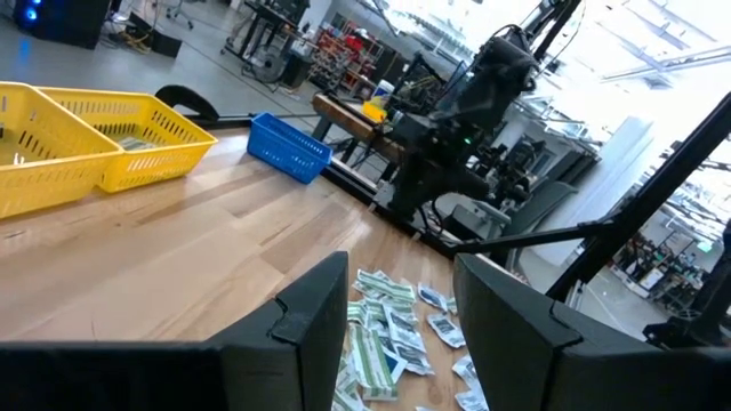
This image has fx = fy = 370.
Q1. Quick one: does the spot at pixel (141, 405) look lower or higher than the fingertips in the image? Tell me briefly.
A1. The spot at pixel (141, 405) is lower in the image.

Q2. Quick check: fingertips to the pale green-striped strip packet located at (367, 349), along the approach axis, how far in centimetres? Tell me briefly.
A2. About 20.2 centimetres along the axis.

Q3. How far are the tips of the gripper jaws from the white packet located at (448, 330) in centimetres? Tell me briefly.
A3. The white packet located at (448, 330) is 42.5 centimetres away.

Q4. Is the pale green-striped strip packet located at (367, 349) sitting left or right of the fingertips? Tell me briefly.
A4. Should be left.

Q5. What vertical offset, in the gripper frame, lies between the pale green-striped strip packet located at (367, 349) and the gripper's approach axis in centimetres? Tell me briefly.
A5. Should be 20.3 centimetres down.

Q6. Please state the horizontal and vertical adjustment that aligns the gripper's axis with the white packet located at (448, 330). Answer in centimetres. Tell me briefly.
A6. The gripper should go 9.7 centimetres right and 26.8 centimetres down.

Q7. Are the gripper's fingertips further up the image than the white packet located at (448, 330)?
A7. Yes.

